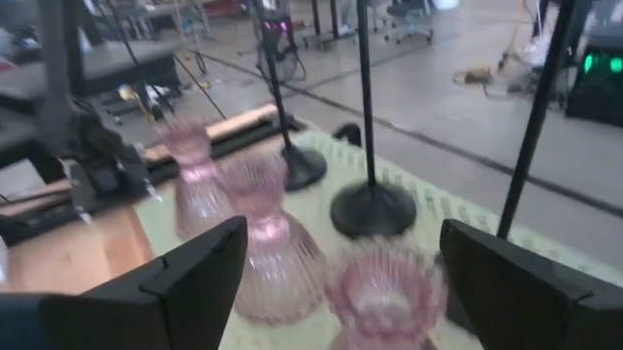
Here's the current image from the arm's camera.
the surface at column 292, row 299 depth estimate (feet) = 0.6
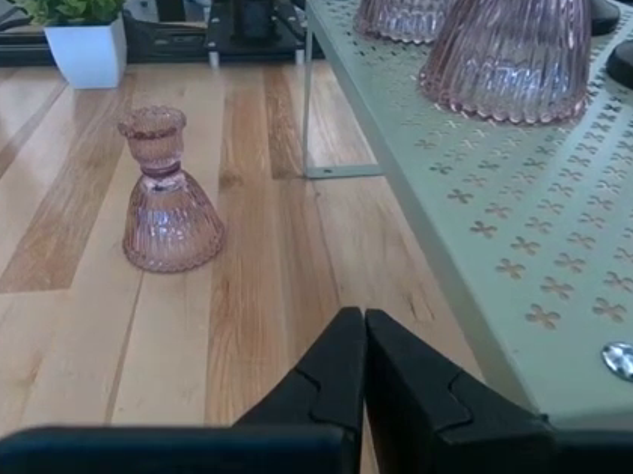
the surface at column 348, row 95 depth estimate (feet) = 0.7
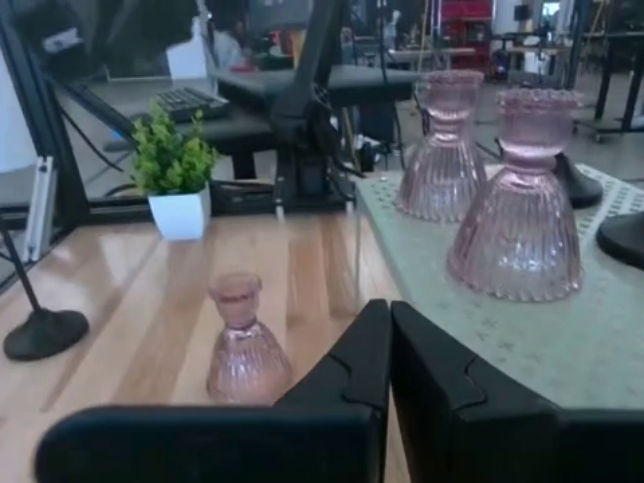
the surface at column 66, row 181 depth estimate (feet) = 2.1
